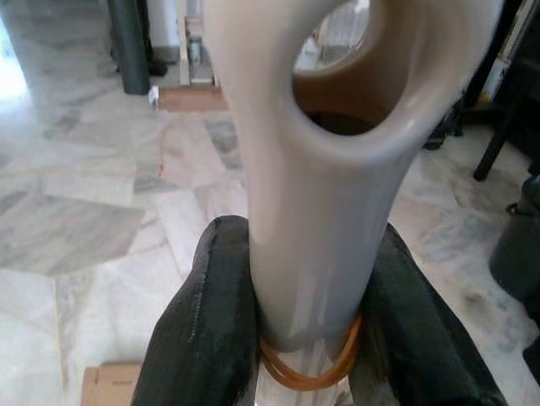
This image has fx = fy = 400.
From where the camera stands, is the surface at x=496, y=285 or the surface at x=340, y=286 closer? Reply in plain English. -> It's the surface at x=340, y=286.
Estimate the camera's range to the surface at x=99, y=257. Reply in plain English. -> Depth: 106.8 cm.
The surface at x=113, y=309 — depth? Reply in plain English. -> 95.3 cm or so.
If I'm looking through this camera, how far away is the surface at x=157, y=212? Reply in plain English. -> About 121.8 cm from the camera.
